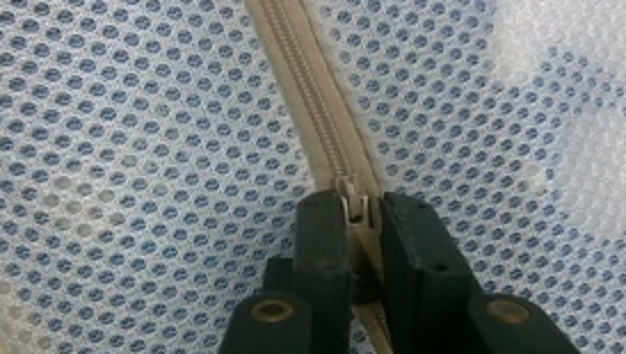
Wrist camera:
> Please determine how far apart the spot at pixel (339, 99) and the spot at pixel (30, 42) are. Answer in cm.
5.9 cm
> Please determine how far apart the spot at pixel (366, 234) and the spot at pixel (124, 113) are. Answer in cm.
5.2 cm
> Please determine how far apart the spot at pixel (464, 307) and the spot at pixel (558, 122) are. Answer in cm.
6.1 cm
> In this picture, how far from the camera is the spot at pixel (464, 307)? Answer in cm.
Maybe 6.9 cm.
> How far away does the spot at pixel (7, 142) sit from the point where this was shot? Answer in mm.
I'd say 93 mm.
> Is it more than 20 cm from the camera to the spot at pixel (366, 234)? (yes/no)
no
